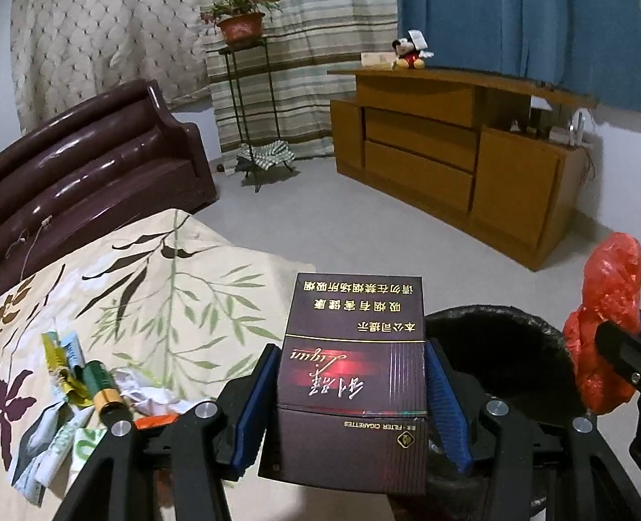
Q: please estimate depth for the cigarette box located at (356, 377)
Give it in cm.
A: Approx. 10.1 cm.
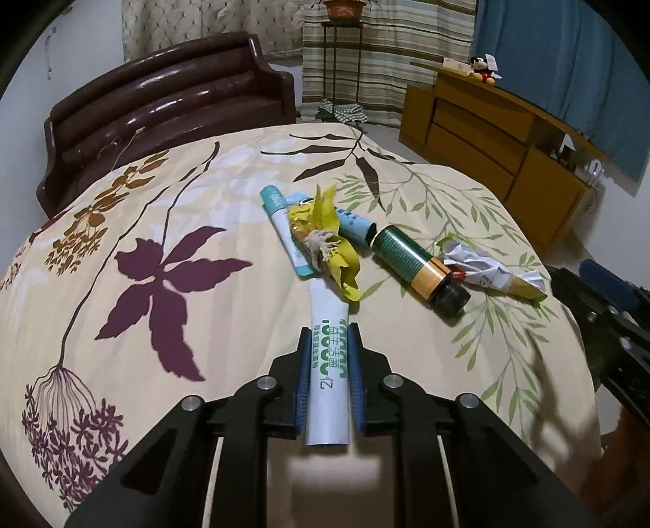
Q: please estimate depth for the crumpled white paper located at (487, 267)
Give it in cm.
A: Approx. 14.3 cm.
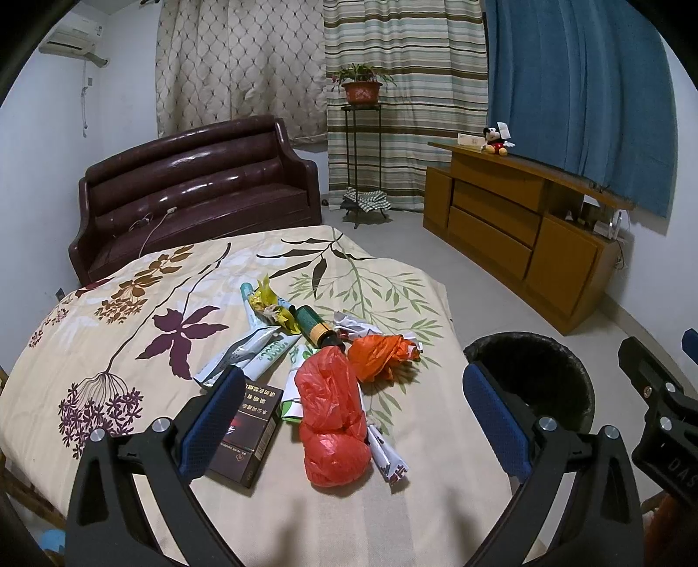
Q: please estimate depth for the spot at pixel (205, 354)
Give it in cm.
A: Approx. 25.6 cm.
